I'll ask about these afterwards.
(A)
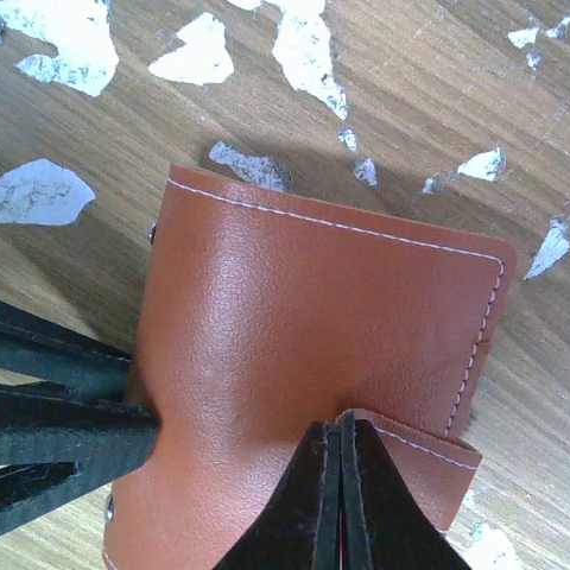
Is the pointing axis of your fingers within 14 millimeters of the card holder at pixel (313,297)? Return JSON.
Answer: {"answer": false}
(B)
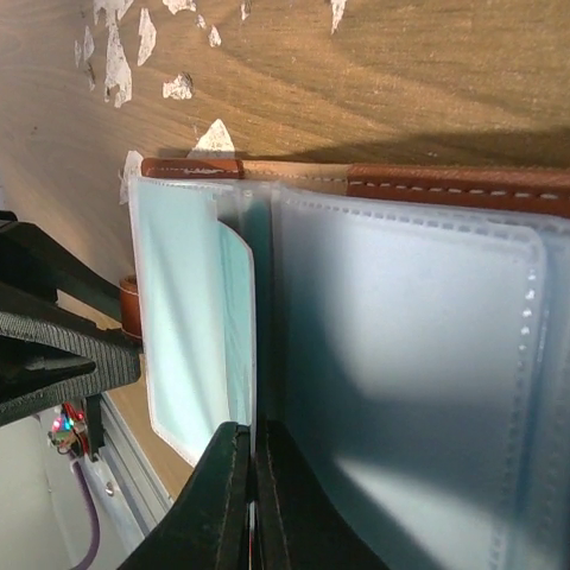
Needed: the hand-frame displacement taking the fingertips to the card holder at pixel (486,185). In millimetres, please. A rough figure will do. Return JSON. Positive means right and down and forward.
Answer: {"right_mm": 32, "down_mm": -56, "forward_mm": -8}
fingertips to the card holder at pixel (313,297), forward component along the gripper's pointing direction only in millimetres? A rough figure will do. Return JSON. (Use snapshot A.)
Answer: {"answer_mm": 13}
